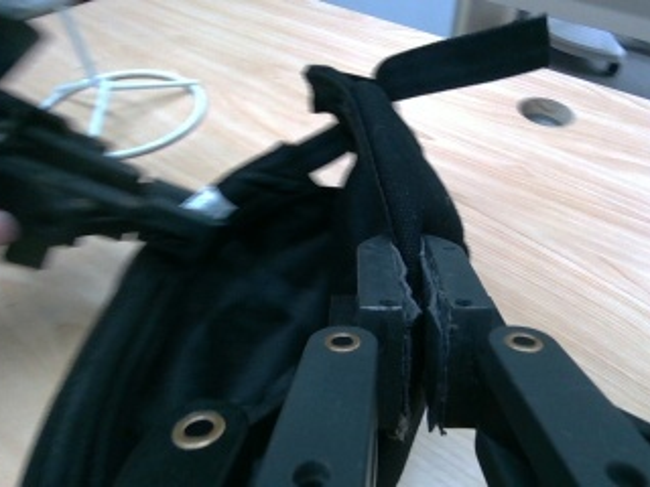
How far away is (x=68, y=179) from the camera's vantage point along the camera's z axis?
0.20 meters

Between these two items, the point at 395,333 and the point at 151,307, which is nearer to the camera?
the point at 395,333

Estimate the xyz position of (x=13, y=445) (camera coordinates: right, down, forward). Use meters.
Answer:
(-0.138, 0.090, 0.209)

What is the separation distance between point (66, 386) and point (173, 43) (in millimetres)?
395

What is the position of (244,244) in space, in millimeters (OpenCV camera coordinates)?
(-42, 1, 242)

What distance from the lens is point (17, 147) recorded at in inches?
7.76

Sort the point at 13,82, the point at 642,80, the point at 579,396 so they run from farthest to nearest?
the point at 642,80 → the point at 13,82 → the point at 579,396

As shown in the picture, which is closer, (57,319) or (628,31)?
(57,319)

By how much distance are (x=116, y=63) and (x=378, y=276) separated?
464 millimetres

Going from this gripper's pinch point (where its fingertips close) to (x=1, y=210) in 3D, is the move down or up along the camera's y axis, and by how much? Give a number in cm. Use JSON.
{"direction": "up", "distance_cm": 2.0}

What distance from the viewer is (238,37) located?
49.4 cm

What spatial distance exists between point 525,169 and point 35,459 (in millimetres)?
336

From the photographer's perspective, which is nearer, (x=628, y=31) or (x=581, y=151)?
(x=581, y=151)

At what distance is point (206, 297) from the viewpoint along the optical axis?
23.3 cm

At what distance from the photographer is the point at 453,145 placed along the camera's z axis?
35.0 cm

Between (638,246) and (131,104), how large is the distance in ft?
1.37

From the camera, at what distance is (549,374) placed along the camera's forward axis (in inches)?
2.39

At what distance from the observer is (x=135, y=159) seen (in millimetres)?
349

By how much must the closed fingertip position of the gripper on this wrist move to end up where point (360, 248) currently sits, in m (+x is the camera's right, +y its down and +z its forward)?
(-0.011, -0.007, -0.002)

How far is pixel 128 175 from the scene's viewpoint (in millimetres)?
223

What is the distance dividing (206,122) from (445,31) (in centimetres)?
127.9

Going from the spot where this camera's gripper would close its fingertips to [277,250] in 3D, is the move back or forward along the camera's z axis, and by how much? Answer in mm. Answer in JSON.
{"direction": "forward", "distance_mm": 128}

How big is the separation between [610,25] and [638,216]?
3.869ft

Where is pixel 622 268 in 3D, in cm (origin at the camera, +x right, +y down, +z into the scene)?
(18.6, 1.6, 25.8)

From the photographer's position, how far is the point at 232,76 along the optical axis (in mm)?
435

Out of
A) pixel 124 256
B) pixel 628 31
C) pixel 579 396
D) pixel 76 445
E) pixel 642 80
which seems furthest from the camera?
pixel 642 80

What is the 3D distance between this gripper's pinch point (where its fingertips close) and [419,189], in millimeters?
33
